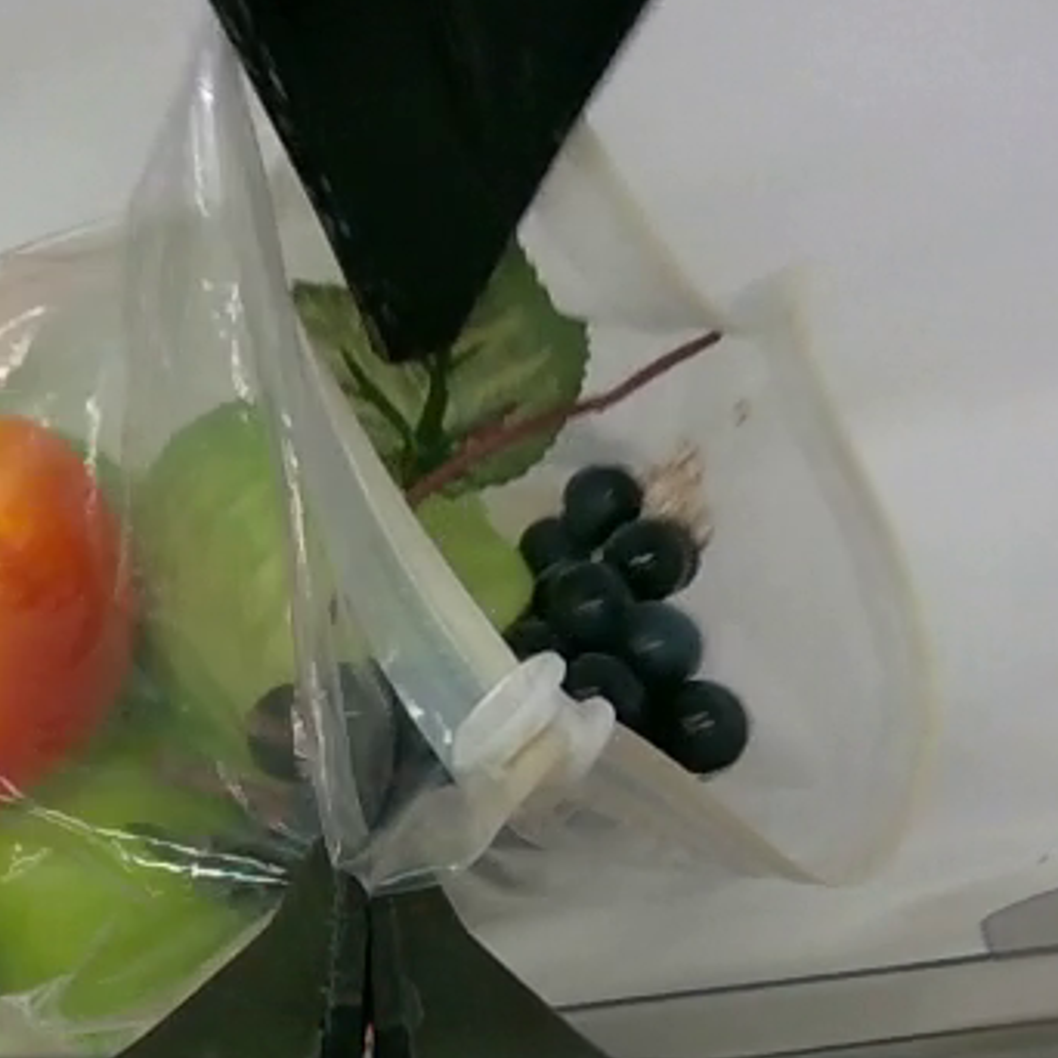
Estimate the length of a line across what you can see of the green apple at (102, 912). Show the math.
Real span ≈ 4.1 cm
Edges: (45, 782), (142, 1003)
Span in pixels = √((142 - 45)² + (1003 - 782)²) = 241 px
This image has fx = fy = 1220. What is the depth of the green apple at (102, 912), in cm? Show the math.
Distance from the camera = focal length · real span / span in pixels = 1220 · 4.1 / 241 = 20.8 cm
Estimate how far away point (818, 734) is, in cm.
37.4
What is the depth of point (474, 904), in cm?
34.6
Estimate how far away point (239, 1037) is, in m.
0.084
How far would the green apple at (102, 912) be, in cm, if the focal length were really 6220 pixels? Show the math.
Distance from the camera = focal length · real span / span in pixels = 6220 · 4.1 / 241 = 105.8 cm
